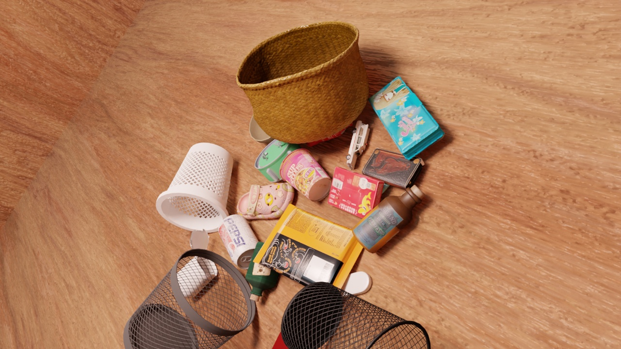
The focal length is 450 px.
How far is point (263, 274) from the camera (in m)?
1.01
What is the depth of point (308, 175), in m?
1.02
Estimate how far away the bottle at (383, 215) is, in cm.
88.4
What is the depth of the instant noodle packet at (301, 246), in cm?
97.1
